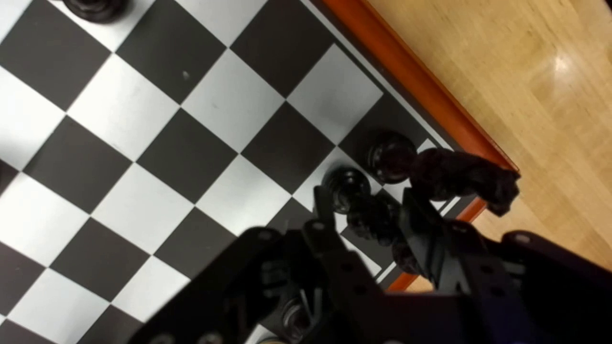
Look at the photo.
How far into the scene is the chessboard at pixel (x=187, y=155), counting from the camera?
[A] 294 mm
[B] 79 mm
[C] 190 mm
[D] 123 mm
-> C
Which is nearest the camera out of the surface at (x=14, y=327) and the surface at (x=414, y=330)?
[A] the surface at (x=414, y=330)
[B] the surface at (x=14, y=327)
-> A
What's the depth to the surface at (x=230, y=153)?
[A] 376 mm
[B] 99 mm
[C] 731 mm
[D] 193 mm
-> D
What is the distance between the camera and the surface at (x=444, y=331)?
[A] 181 mm
[B] 398 mm
[C] 875 mm
[D] 82 mm
-> D
Give the depth of the surface at (x=491, y=226) relative to the camera.
[A] 167 mm
[B] 70 mm
[C] 258 mm
[D] 108 mm
-> C
the surface at (x=216, y=260) vs the surface at (x=487, y=55), which is further away
[A] the surface at (x=216, y=260)
[B] the surface at (x=487, y=55)
-> B
